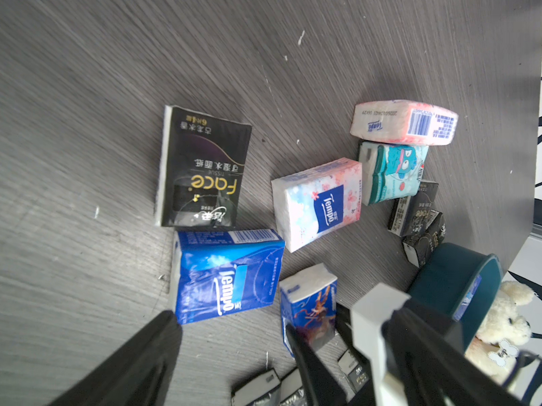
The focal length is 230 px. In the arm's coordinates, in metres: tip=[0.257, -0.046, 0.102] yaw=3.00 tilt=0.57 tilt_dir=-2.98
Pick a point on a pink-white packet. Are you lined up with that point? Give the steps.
Pink-white packet: pixel (318, 204)
Spot straight below the gripper: (228, 251)
Offset right in the image ≈ 0.070 m
Offset up in the image ≈ 0.019 m
Image right, in the arm's axes = (cos(yaw), sin(yaw)) = (cos(3.00), sin(3.00)) = (-0.990, 0.141)
Image up, in the arm's axes = (-sin(yaw), cos(yaw)) = (-0.141, -0.990)
Move = offset right × image right + offset up × image up = 0.070 × (-0.990, 0.141) + 0.019 × (-0.141, -0.990) = (-0.072, -0.009) m
Goal = tip + move = (0.257, -0.046) + (-0.072, -0.009) = (0.185, -0.055) m
Length of the move = √((-0.072)² + (-0.009)²) = 0.073 m
Lined up (within 0.02 m)? 0.073 ≥ 0.02, so no
